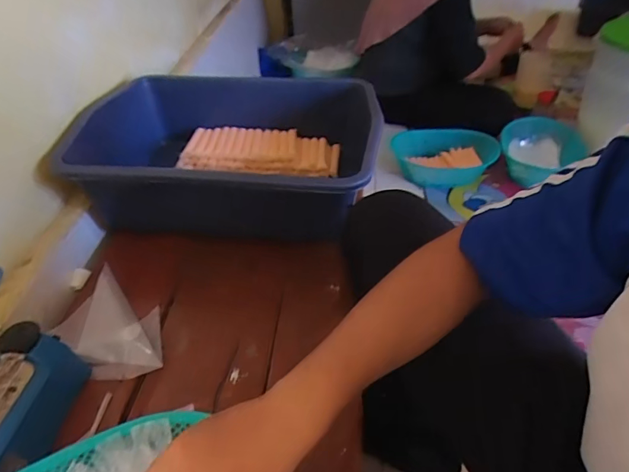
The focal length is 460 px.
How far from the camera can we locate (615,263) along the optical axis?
0.287 meters

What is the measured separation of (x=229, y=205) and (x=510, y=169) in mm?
1023

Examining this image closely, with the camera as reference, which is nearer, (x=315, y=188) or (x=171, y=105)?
(x=315, y=188)

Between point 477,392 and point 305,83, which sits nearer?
point 477,392

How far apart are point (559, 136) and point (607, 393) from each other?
4.780 ft

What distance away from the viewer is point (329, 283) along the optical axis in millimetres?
677

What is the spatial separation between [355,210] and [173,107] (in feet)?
2.095

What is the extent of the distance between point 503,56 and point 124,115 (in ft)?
4.499

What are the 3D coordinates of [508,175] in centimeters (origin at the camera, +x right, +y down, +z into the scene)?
(61.1, -19.0, 143.6)

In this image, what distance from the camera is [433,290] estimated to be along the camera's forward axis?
1.294ft

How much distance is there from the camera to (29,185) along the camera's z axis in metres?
0.694

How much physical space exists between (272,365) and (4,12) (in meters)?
1.062

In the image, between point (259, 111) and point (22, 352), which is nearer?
point (22, 352)

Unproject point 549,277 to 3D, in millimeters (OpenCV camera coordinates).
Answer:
(185, 33, 358)

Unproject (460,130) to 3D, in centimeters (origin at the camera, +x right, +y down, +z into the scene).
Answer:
(48.7, -35.1, 151.6)

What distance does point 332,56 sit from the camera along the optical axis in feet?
7.238

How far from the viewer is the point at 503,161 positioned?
142.1cm

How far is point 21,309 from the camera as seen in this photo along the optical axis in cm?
64.1

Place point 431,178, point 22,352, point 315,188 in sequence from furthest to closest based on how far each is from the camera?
point 431,178 → point 315,188 → point 22,352

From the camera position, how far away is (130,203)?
70.3 cm

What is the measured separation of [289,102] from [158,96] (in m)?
0.285

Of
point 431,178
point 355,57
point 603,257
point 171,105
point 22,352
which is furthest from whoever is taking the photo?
point 355,57

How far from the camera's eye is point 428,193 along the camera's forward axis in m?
1.455
